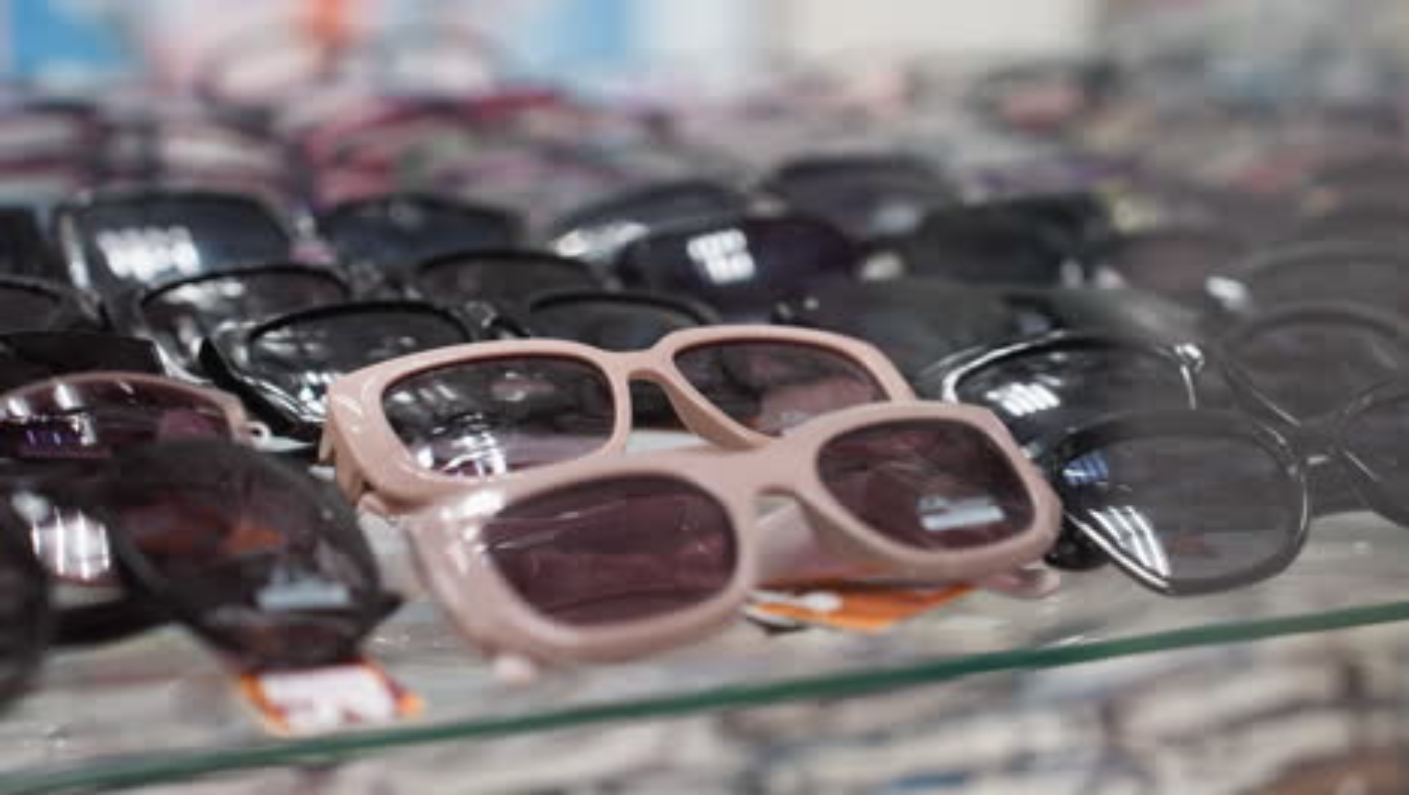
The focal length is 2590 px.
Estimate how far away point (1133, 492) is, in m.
0.602
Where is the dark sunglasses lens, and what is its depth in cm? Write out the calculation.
Pixel: (245, 552)
Endpoints: (112, 468), (368, 627)
Apparent span = √((368 − 112)² + (627 − 468)²) = 301 px
Real span ≈ 6.1 cm
Depth = focal length × real span / apparent span = 2590 × 6.1 / 301 = 52.5 cm
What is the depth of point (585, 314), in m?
0.695
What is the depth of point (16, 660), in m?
0.494
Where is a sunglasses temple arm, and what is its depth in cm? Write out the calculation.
Pixel: (823, 564)
Endpoints: (760, 546), (1055, 588)
Apparent span = √((1055 − 760)² + (588 − 546)²) = 298 px
Real span ≈ 6.5 cm
Depth = focal length × real span / apparent span = 2590 × 6.5 / 298 = 56.5 cm
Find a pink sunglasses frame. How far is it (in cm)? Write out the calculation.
Pixel: (757, 537)
Endpoints: (426, 579), (1046, 483)
Apparent span = √((1046 − 426)² + (579 − 483)²) = 627 px
Real span ≈ 13.4 cm
Depth = focal length × real span / apparent span = 2590 × 13.4 / 627 = 55.4 cm
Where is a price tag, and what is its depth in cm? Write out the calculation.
Pixel: (850, 603)
Endpoints: (745, 609), (970, 588)
Apparent span = √((970 − 745)² + (609 − 588)²) = 226 px
Real span ≈ 4.9 cm
Depth = focal length × real span / apparent span = 2590 × 4.9 / 226 = 56.2 cm
